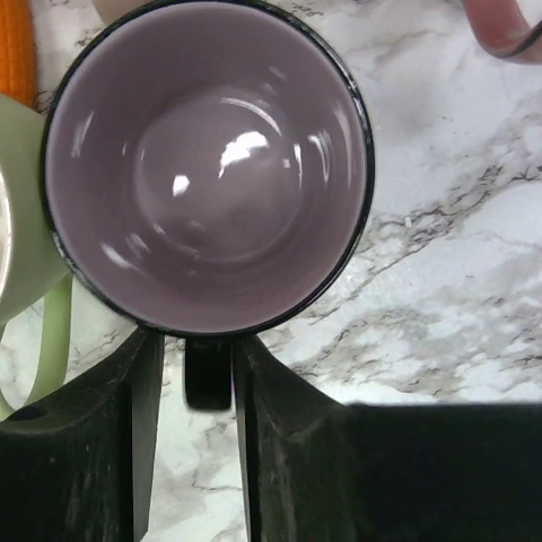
### If a crop mistakenly cut the glossy pink mug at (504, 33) out of the photo, which half was kept, right or left?
A) right
B) left
B

### If the camera image were accidentally flipped horizontally twice, which side of the gripper would the glossy pink mug be on, right or left?
A) right
B) left
A

